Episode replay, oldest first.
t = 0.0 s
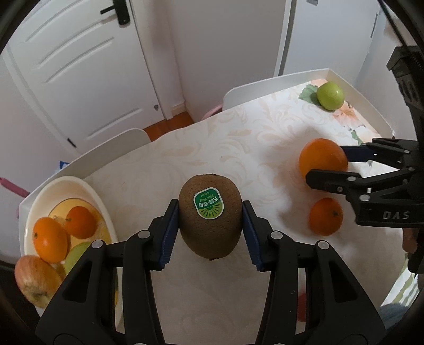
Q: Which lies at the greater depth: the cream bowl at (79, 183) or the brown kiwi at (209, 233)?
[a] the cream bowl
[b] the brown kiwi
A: [a] the cream bowl
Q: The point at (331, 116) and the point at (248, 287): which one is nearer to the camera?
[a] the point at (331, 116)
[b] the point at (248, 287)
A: [b] the point at (248, 287)
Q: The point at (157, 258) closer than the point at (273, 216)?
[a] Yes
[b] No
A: [a] Yes
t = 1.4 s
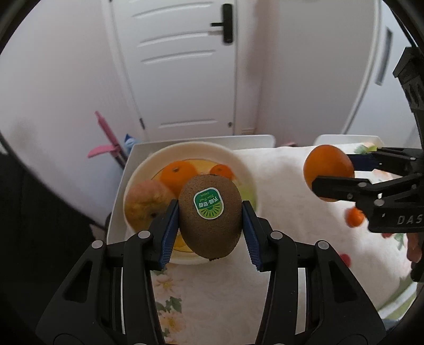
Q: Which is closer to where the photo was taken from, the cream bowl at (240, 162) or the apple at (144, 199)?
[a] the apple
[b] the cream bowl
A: [a] the apple
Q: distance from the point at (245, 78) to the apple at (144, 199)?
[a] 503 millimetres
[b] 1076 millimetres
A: [b] 1076 millimetres
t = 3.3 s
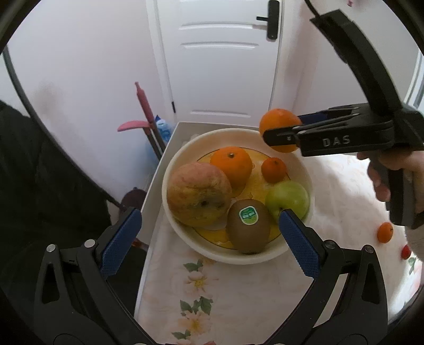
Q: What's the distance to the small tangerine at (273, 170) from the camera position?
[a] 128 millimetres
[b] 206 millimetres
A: [b] 206 millimetres
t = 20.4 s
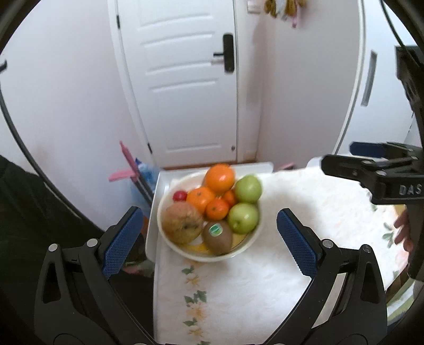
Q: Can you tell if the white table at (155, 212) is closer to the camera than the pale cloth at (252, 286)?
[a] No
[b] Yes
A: [a] No
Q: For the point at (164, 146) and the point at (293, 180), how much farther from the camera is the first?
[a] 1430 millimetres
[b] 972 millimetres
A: [b] 972 millimetres
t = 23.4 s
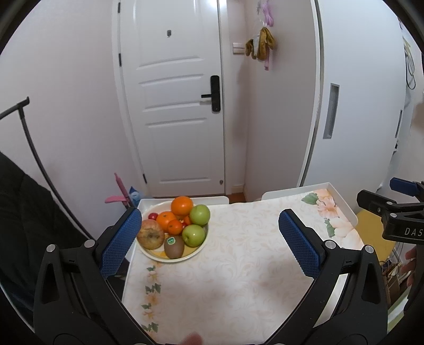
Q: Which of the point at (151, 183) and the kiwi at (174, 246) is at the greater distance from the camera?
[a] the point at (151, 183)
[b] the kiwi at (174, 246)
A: [a] the point at (151, 183)
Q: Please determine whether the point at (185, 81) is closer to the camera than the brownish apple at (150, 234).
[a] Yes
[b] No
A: [b] No
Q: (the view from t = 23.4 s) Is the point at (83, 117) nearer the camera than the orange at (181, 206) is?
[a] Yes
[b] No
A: [b] No
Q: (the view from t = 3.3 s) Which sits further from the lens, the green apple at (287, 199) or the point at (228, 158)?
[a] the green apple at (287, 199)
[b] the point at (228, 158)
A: [b] the point at (228, 158)
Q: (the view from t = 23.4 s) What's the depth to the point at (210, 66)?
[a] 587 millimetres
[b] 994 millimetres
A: [b] 994 millimetres
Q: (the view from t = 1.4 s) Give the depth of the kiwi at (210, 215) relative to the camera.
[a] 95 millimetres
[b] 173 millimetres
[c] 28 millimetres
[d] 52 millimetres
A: [a] 95 millimetres
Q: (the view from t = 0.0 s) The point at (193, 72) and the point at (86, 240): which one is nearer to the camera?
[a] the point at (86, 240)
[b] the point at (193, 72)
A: [a] the point at (86, 240)
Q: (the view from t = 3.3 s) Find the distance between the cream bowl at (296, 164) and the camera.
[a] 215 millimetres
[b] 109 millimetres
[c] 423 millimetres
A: [a] 215 millimetres
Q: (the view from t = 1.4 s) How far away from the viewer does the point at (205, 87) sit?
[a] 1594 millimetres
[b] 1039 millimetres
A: [b] 1039 millimetres
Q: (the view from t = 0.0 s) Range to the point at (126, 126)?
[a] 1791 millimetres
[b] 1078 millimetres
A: [b] 1078 millimetres
